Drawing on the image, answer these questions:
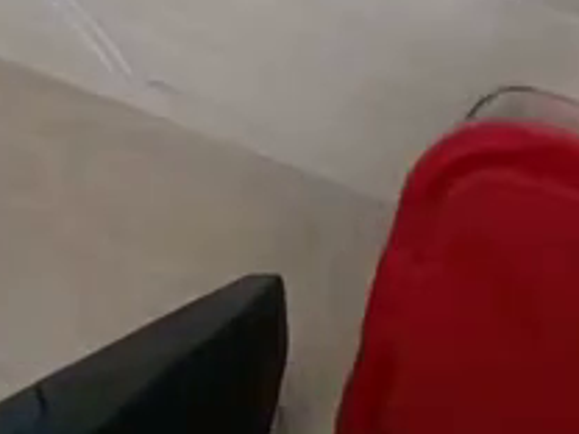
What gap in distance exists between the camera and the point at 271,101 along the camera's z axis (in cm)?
18.1

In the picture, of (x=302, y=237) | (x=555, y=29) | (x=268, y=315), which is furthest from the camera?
(x=302, y=237)

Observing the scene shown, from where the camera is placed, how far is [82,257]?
0.198 m

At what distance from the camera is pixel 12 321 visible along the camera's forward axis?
20.6 centimetres

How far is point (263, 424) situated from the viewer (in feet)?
0.339

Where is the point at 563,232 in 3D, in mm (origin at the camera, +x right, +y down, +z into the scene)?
(29, 2, 92)

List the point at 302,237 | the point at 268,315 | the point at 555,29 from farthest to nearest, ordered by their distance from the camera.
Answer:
the point at 302,237 → the point at 555,29 → the point at 268,315

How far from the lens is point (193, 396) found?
0.085 metres

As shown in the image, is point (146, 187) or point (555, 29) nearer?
point (555, 29)

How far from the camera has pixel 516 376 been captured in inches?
3.75

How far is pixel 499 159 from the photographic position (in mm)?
93

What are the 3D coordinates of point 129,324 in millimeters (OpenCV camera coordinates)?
(-31, 21, 199)

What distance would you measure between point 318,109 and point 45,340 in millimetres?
75

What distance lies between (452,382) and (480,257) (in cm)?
1.4

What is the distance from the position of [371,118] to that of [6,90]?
0.241 feet

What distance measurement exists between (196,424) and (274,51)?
0.106 metres

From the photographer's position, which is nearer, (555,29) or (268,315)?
(268,315)

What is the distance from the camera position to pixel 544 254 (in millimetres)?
92

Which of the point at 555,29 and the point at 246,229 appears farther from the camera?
the point at 246,229

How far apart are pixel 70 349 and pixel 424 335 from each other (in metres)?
0.121

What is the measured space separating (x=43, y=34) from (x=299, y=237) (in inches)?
2.53

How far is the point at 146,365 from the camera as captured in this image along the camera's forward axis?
3.31 inches

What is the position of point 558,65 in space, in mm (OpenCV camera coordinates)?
(51, -29, 165)
